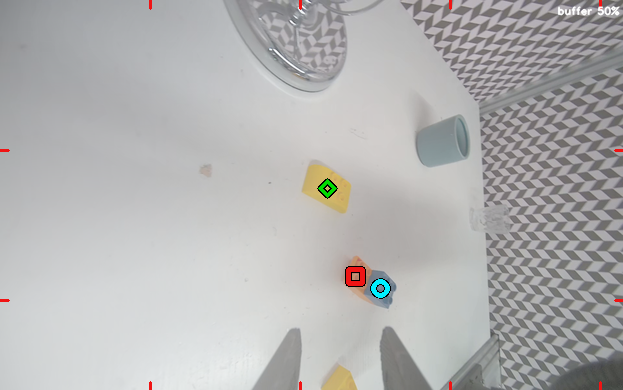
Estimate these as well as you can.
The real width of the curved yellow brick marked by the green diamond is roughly 0.038 m.
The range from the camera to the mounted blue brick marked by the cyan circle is 0.271 m.
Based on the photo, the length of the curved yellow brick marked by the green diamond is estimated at 0.062 m.
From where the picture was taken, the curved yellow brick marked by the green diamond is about 0.251 m away.
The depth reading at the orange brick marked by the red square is 0.271 m.
